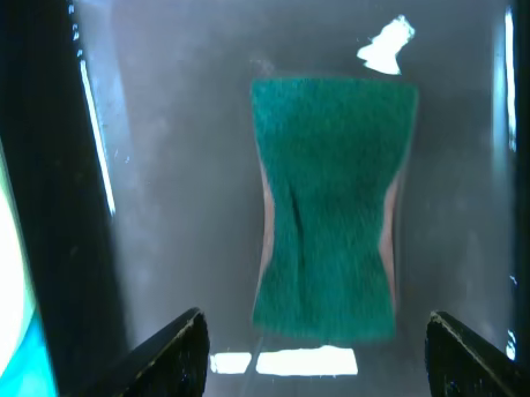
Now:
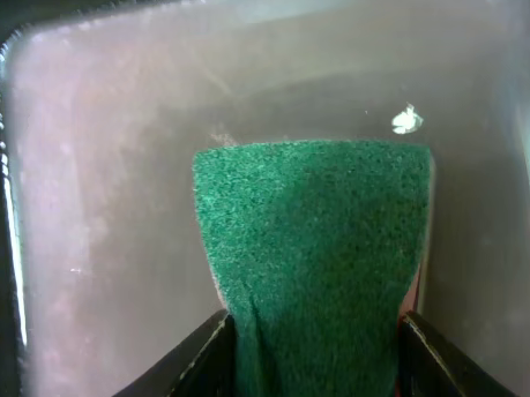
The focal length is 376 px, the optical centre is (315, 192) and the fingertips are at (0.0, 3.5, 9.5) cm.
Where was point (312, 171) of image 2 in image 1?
[337, 100]
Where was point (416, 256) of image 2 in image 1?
[400, 159]
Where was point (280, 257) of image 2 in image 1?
[311, 157]
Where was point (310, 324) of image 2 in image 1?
[328, 195]
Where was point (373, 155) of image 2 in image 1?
[378, 91]
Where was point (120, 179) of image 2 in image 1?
[179, 88]
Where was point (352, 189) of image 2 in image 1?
[363, 114]
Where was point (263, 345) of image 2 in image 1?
[297, 211]
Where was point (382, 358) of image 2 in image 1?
[375, 220]
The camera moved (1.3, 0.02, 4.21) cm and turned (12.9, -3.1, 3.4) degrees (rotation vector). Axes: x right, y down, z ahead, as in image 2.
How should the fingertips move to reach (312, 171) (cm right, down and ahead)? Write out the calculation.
Same point in image 1: (337, 100)
Lens distortion: small
Corrected for the turn = (337, 100) rotated by (-12.9, 3.1, -3.4) degrees = (354, 184)
Disparity in x = 354 - 312 = 42 px
Pixels from centre = 354 - 315 = 39 px
Depth = (focal length * move right - pixels from centre * move ahead) / disparity = (376 * 1.3 - 39 * 4.21) / 42 = (488.8 - 164.19) / 42 = 324.61 / 42 = 7.7 cm
Right of the camera = (x - centre x) * depth / focal length = (312 - 315) * 7.7 / 376 = -0.1 cm
Down from the camera = (y - centre y) * depth / focal length = (171 - 192) * 7.7 / 376 = -0.4 cm
Offset = (right, down, depth) - fingertips = (-0.1, -0.4, 7.7) - (0.0, 3.5, 9.5) = (-0.1, -3.9, -1.8) cm
Between the fingers? no
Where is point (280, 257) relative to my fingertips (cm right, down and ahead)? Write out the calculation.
Same point in image 1: (311, 157)
Lens distortion: small
Corrected for the turn = (311, 157) rotated by (-12.9, 3.1, -3.4) degrees = (332, 242)
Disparity in x = 332 - 280 = 52 px
Pixels from centre = 332 - 315 = 17 px
Depth = (focal length * move right - pixels from centre * move ahead) / disparity = (376 * 1.3 - 17 * 4.21) / 52 = (488.8 - 71.57) / 52 = 417.23 / 52 = 8.0 cm
Right of the camera = (x - centre x) * depth / focal length = (280 - 315) * 8.0 / 376 = -0.7 cm
Down from the camera = (y - centre y) * depth / focal length = (257 - 192) * 8.0 / 376 = 1.4 cm
Offset = (right, down, depth) - fingertips = (-0.7, 1.4, 8.0) - (0.0, 3.5, 9.5) = (-0.7, -2.1, -1.5) cm
Between the fingers? no
